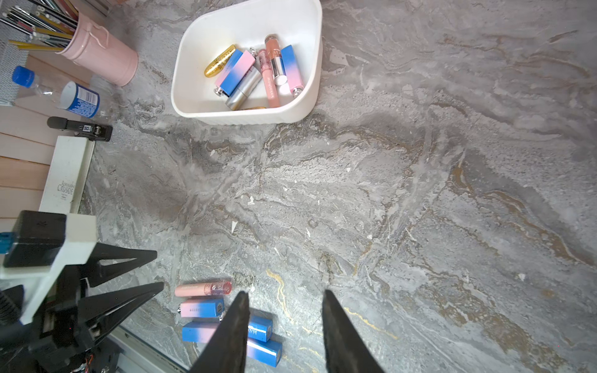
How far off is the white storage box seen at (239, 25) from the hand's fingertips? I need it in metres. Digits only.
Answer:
0.406
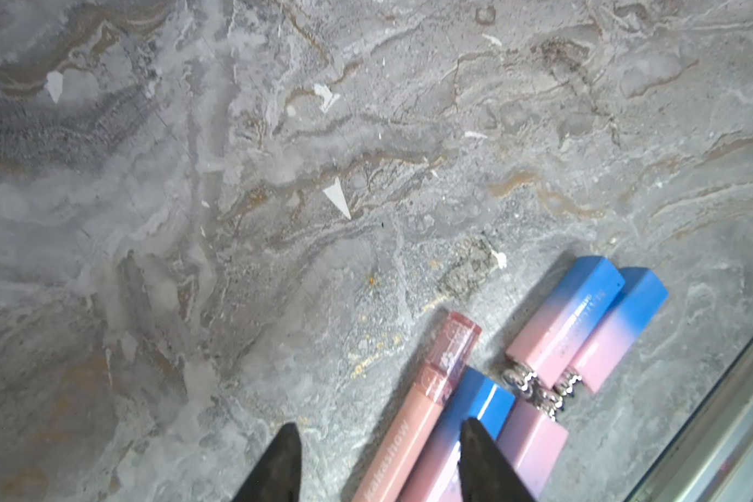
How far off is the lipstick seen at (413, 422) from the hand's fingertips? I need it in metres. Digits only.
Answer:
0.079
